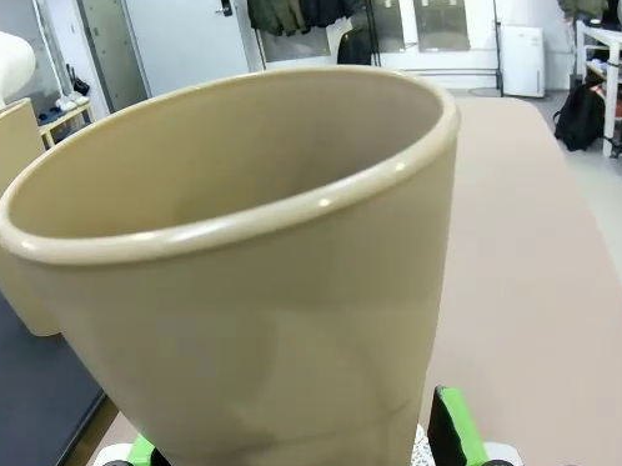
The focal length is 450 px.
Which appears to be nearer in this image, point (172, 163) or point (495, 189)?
point (172, 163)

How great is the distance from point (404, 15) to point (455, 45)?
48.8cm

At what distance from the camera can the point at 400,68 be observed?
3688 millimetres

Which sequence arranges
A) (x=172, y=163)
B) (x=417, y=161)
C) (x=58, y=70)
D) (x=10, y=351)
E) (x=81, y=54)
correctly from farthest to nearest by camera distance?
(x=81, y=54) > (x=58, y=70) > (x=10, y=351) > (x=172, y=163) > (x=417, y=161)

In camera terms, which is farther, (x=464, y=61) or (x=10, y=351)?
(x=464, y=61)

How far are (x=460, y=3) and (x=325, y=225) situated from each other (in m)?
3.902

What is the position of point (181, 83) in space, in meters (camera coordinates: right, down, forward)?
(-1.174, -1.398, 3.916)

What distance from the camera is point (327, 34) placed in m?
3.636

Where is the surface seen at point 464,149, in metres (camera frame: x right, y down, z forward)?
(0.155, -0.087, 0.438)

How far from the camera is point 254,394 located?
0.214 ft

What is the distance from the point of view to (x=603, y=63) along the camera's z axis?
2.199m

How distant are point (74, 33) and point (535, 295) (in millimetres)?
4986

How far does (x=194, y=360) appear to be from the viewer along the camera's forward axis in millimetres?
60

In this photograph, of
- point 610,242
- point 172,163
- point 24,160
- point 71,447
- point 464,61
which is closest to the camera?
point 172,163

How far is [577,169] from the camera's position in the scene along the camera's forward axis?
7.030 ft

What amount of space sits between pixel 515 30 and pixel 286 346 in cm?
371.1

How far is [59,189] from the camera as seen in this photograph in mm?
85

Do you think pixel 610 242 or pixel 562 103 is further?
pixel 562 103

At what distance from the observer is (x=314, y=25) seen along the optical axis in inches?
132.56

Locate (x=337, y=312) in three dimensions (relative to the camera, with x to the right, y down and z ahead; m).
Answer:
(0.004, 0.011, 0.060)

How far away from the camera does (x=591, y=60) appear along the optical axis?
2.396 m

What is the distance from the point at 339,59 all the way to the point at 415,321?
3.773 meters

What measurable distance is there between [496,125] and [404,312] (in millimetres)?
481
